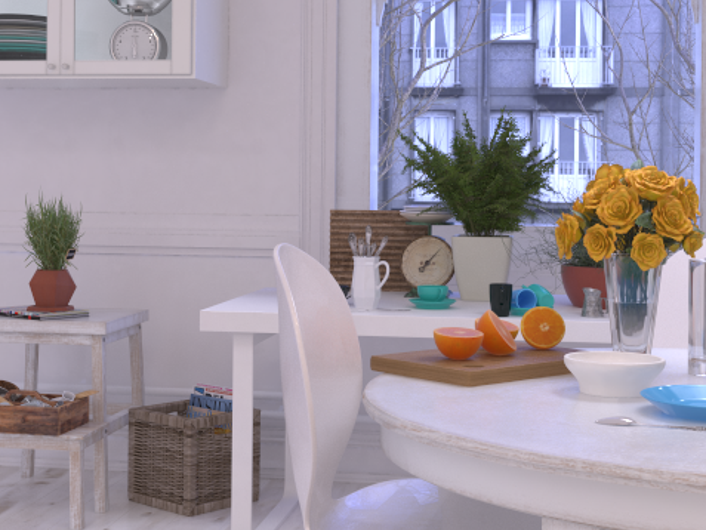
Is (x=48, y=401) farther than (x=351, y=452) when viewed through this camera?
No

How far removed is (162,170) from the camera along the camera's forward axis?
425cm

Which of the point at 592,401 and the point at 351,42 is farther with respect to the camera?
the point at 351,42

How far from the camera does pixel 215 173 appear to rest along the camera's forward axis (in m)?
4.22

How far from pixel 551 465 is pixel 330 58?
2.80 meters

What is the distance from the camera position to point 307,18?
4.13 m

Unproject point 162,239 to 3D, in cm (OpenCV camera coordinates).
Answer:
(-62, -8, 424)

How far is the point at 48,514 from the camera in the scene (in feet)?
12.1

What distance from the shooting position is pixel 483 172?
349cm

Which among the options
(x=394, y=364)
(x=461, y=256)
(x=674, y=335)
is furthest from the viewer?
(x=461, y=256)

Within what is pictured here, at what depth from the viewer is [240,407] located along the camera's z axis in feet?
10.6

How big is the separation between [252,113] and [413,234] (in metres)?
0.74

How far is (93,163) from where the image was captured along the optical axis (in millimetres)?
4279

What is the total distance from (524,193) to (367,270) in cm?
50

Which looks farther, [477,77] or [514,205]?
[477,77]

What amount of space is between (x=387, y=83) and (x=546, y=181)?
13.3ft

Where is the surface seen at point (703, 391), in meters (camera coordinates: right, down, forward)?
(0.49, 0.18, 1.87)

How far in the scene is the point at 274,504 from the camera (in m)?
3.85

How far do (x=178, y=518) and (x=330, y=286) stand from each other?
178cm

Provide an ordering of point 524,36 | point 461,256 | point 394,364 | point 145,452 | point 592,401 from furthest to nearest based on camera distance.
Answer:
point 524,36 → point 145,452 → point 461,256 → point 394,364 → point 592,401

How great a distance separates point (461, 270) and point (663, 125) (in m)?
4.05

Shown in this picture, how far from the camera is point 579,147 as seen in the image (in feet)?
24.0

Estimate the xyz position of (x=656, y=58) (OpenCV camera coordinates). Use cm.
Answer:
(168, -114, 723)
